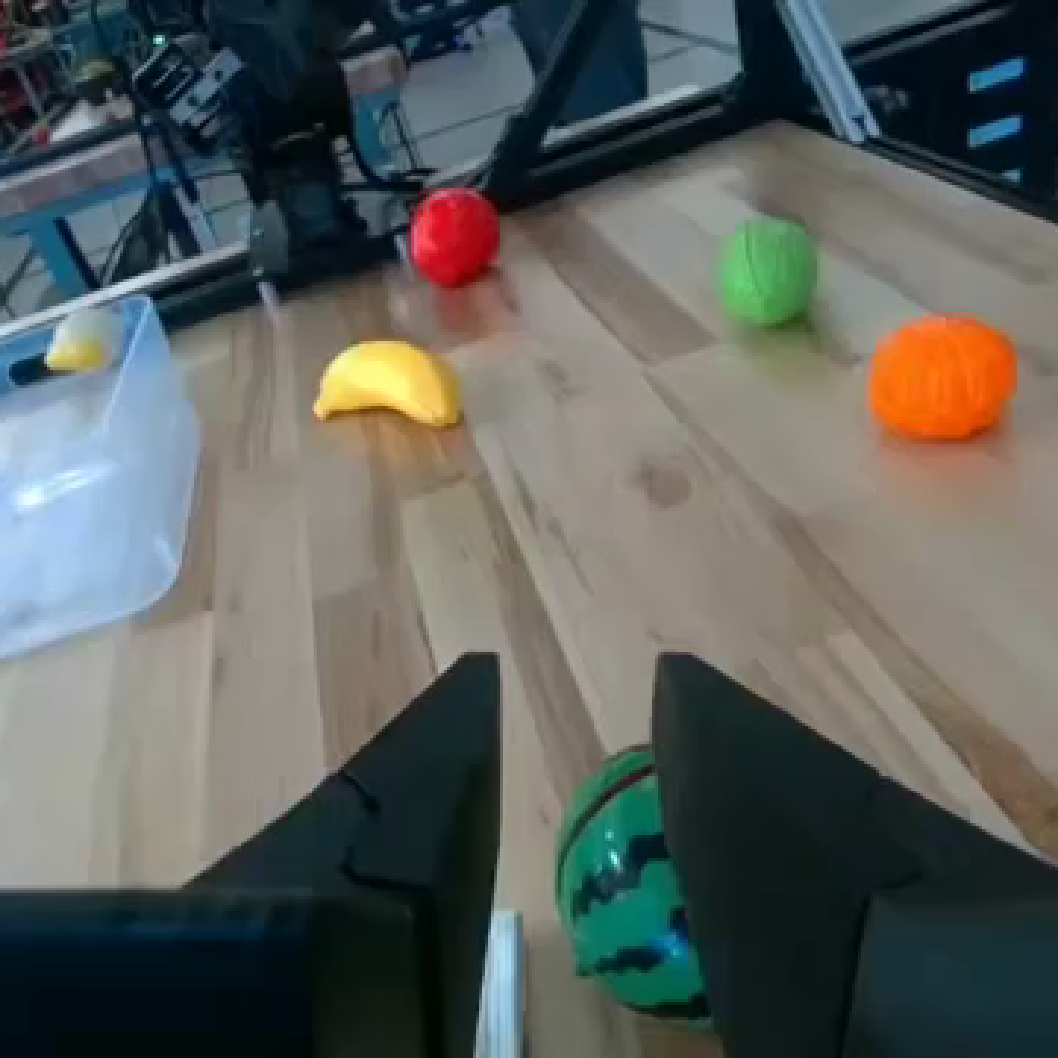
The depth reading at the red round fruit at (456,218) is 62.0 centimetres.
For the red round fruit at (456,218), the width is 5.6 centimetres.
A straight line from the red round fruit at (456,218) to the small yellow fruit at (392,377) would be 17.8 centimetres long.
